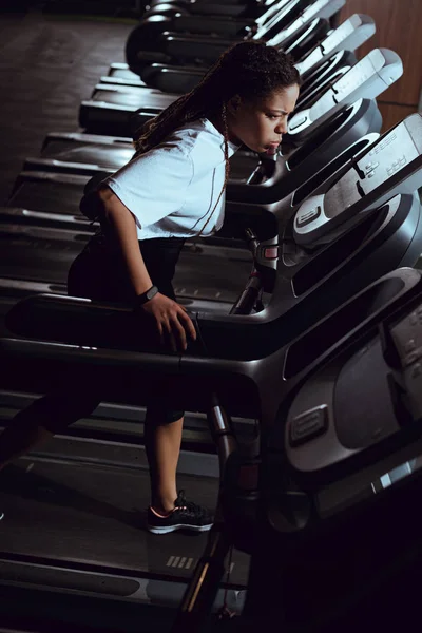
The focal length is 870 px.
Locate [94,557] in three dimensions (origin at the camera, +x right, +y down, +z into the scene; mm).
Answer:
(-264, 546, 1969)

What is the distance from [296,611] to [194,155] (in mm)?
941

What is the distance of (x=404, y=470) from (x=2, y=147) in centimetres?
415

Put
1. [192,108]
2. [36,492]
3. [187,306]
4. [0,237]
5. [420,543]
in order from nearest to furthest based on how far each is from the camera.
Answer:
[420,543] < [192,108] < [36,492] < [187,306] < [0,237]

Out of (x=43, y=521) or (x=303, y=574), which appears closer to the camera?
(x=303, y=574)

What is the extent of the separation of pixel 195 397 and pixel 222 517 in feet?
1.82

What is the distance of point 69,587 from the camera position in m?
1.86

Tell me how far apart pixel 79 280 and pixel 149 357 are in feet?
0.88

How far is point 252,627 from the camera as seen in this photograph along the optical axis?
4.16ft

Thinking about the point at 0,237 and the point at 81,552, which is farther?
the point at 0,237

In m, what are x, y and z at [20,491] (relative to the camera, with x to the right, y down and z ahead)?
(-0.48, 0.44, 2.20)

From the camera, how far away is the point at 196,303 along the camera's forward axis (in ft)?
9.62

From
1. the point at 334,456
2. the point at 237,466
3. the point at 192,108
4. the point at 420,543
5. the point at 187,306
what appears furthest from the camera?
the point at 187,306

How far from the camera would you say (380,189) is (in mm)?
2195

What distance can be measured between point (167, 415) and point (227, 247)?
1612 millimetres

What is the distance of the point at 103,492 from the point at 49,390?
0.97 feet

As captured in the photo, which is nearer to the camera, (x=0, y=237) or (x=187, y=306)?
(x=187, y=306)

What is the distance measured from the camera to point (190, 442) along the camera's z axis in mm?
2408

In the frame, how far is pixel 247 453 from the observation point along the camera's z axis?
170 cm

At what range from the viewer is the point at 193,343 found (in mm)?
1896

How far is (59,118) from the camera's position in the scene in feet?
18.9

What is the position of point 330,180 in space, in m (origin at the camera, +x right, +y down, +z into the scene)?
(0.37, -0.42, 2.68)

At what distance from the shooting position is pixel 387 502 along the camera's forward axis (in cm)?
109
